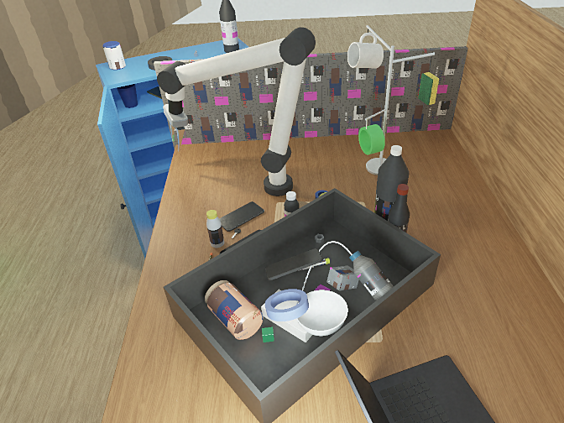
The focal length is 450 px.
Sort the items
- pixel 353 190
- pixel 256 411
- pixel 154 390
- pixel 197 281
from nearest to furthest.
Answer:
1. pixel 256 411
2. pixel 154 390
3. pixel 197 281
4. pixel 353 190

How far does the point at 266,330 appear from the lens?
1133 millimetres

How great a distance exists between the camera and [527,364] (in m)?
1.05

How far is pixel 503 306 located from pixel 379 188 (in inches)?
18.12

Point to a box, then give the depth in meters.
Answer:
[342, 278], 1.148 meters

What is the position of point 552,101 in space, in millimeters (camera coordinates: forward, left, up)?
(1172, -721, 294)

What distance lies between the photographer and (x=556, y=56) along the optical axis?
3.746 ft

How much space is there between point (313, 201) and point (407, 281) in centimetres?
39.6

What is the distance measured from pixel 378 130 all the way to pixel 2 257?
2077 mm

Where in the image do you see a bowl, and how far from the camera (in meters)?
(323, 313), 1.144 meters

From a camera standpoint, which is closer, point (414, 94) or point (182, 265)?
point (182, 265)

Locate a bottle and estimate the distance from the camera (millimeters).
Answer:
[214, 229], 1369 millimeters

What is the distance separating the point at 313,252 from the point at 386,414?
0.44 m

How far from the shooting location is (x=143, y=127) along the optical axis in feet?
7.83

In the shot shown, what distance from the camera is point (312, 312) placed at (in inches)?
45.13

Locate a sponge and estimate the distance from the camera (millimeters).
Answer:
(428, 88), 1423 millimeters

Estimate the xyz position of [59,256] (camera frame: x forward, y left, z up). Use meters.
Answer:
(2.414, 1.156, -0.233)

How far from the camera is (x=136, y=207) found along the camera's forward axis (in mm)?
2159

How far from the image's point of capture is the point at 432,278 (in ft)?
4.02

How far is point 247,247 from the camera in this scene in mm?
1265
